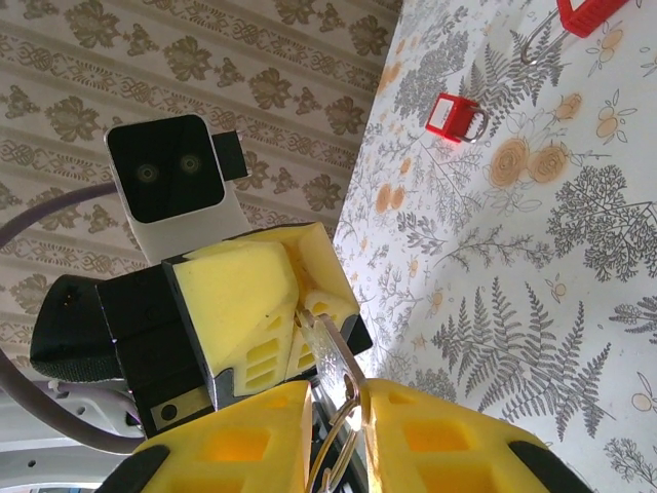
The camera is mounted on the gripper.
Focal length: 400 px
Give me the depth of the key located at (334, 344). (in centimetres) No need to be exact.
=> 10 centimetres
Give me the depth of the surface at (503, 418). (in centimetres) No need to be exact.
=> 26 centimetres
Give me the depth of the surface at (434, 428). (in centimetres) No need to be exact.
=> 7 centimetres
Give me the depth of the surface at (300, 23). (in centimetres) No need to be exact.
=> 66 centimetres
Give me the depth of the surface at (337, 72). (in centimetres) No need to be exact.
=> 69 centimetres
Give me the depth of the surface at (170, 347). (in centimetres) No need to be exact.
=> 15 centimetres
